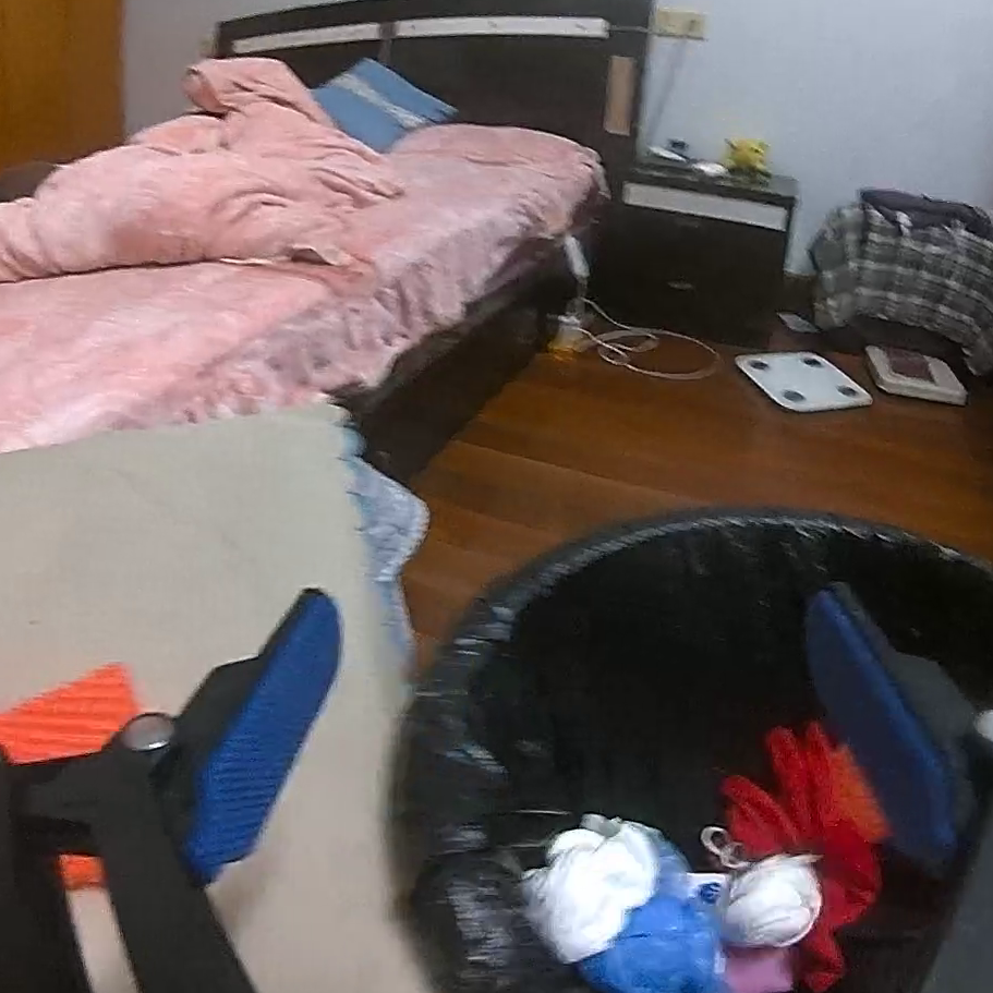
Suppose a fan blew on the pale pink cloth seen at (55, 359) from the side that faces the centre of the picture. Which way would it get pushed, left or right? left
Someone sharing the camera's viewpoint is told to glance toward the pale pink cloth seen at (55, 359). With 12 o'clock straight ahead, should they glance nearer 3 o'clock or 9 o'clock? 9 o'clock
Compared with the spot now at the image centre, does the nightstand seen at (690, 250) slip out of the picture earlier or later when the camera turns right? later
